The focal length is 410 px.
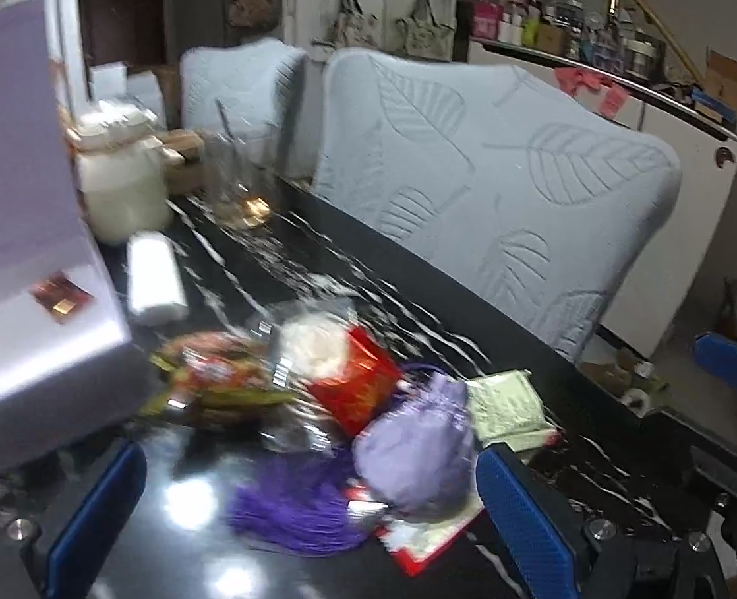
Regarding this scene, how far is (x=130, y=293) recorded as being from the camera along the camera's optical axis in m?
0.301

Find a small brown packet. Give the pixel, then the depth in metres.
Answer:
(62,295), 0.299 metres

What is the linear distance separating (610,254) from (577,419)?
0.152 metres

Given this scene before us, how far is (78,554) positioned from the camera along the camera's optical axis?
2.12 inches

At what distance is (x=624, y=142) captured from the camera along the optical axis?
0.306 metres

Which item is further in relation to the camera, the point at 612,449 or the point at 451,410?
the point at 612,449

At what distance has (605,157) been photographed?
0.320 metres

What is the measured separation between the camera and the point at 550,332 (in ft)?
1.215

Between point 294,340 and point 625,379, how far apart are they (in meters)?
1.440

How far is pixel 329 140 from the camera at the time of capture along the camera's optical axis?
0.522m

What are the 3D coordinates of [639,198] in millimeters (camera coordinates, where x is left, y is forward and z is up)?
(-240, 289, 90)

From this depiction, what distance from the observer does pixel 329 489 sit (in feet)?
0.677

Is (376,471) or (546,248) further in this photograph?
(546,248)

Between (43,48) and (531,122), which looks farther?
(531,122)

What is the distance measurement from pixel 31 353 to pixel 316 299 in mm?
256

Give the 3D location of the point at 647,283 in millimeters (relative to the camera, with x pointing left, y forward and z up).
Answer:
(-1095, 1305, 79)

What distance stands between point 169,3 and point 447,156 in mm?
3848

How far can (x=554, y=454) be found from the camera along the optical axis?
0.241 metres
